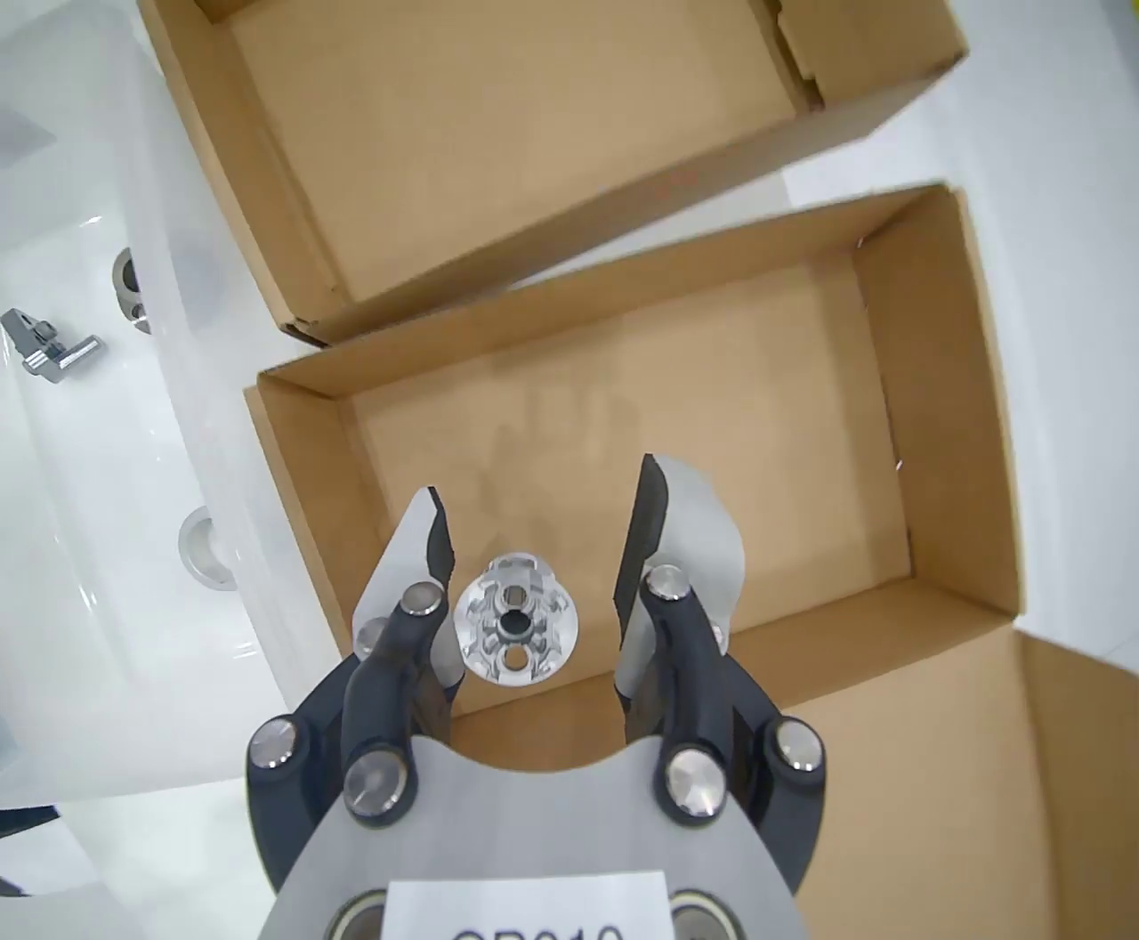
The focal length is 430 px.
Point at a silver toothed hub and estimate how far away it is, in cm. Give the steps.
Position in the image: (516, 621)
Opposite edges: (471, 669), (557, 583)
Span in pixels = √((557 − 471)² + (669 − 583)²) = 122 px
Actual span ≈ 5.3 cm
Distance = focal length × actual span / span in pixels = 430 × 5.3 / 122 = 18.7 cm
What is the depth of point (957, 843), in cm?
18.6
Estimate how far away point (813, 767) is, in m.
0.062
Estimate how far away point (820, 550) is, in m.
0.239
